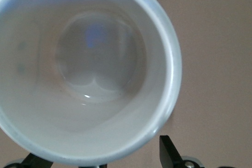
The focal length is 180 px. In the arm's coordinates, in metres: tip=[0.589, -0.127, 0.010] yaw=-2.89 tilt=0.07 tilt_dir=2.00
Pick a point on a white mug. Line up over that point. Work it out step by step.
White mug: at (78, 63)
Going straight down, the gripper lands at: (107, 138)
Gap right in the image: about -0.026 m
Gap up in the image: about 0.068 m
Image right, in the arm's axes = (cos(yaw), sin(yaw)) = (cos(-2.89), sin(-2.89)) = (-0.969, -0.249)
Image up, in the arm's axes = (-sin(yaw), cos(yaw)) = (0.249, -0.969)
Move = gap right * image right + gap up * image up = -0.026 * (-0.969, -0.249) + 0.068 * (0.249, -0.969) = (0.042, -0.059) m
Target = tip + move = (0.589, -0.127) + (0.042, -0.059) = (0.631, -0.186) m
Distance to move = sqrt(0.042^2 + (-0.059)^2) = 0.072 m
Already lined up (within 0.02 m)? 0.072 >= 0.02, so no
